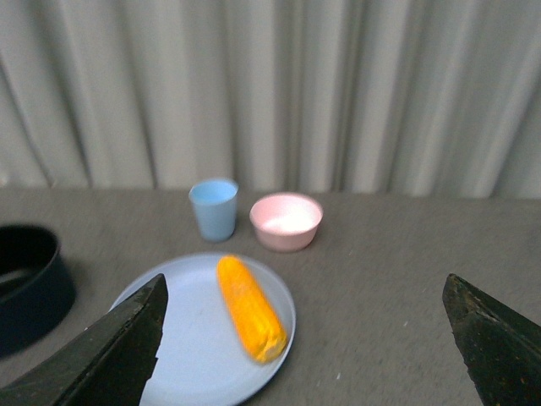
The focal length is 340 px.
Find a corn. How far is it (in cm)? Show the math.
Pixel: (262, 333)
Opposite edges: (231, 316), (267, 299)
Apparent size = √((267 - 231)² + (316 - 299)²) = 40 px
Physical size ≈ 4.6 cm
Depth = focal length · physical size / apparent size = 340 · 4.6 / 40 = 39.1 cm
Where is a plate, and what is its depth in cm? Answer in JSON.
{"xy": [204, 365], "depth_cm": 37.3}
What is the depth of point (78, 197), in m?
0.703
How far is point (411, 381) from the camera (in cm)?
36.0
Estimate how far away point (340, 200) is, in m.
0.695
